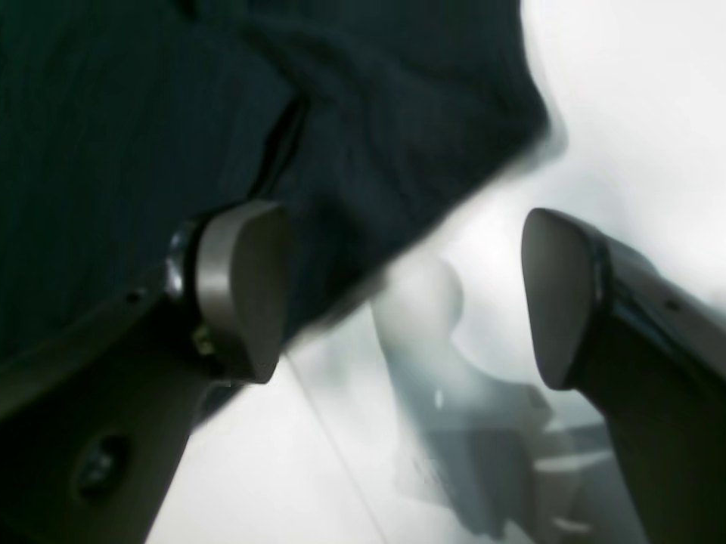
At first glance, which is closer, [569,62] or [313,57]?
[569,62]

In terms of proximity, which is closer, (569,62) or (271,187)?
(569,62)

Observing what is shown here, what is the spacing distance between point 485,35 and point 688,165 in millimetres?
71

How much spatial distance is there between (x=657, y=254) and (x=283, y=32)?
160 mm

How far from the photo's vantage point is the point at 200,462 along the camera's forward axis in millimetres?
223

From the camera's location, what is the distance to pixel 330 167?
0.162 meters

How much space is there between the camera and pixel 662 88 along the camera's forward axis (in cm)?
10.1

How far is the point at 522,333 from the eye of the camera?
12.6cm

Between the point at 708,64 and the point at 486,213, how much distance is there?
0.220 feet

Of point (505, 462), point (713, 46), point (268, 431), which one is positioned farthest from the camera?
point (268, 431)

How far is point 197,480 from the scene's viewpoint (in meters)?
0.226

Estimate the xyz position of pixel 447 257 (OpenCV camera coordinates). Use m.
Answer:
(0.029, -0.005, 0.138)

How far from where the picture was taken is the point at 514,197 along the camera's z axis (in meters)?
0.124

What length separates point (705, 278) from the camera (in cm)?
9.8

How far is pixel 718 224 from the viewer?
0.096 m

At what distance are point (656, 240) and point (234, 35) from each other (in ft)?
0.575

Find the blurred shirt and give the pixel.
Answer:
(255, 112)

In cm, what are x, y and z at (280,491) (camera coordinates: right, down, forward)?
(-3.6, 9.9, 19.1)
